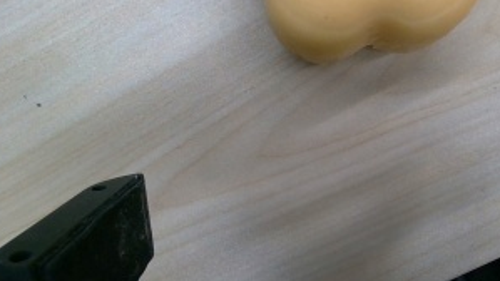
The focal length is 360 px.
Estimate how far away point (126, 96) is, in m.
0.119
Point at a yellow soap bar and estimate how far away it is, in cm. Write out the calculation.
Position in the image: (330, 20)
Endpoints: (271, 25), (457, 25)
Apparent size = 457 − 271 = 186 px
True size ≈ 4.4 cm
Depth = focal length × true size / apparent size = 360 × 4.4 / 186 = 8.5 cm
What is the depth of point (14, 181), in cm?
12.5
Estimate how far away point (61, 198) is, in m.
0.126
